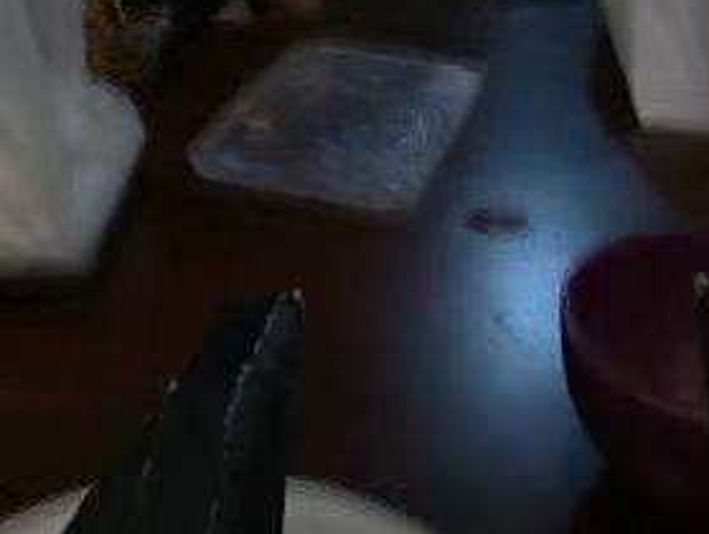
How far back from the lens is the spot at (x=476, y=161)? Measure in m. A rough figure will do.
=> Depth: 0.50 m.
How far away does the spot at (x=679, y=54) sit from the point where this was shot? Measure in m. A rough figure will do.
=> Maybe 0.52 m.
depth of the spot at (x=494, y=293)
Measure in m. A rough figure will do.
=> It's 0.41 m away.
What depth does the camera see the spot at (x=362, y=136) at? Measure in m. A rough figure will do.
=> Close to 0.52 m.
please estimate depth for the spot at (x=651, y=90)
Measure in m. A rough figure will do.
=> It's roughly 0.53 m from the lens.
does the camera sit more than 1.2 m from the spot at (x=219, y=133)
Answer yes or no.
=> No.
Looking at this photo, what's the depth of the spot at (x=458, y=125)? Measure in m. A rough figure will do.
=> Roughly 0.53 m from the viewpoint.
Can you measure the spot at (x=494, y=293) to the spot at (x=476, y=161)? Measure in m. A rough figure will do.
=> approx 0.11 m
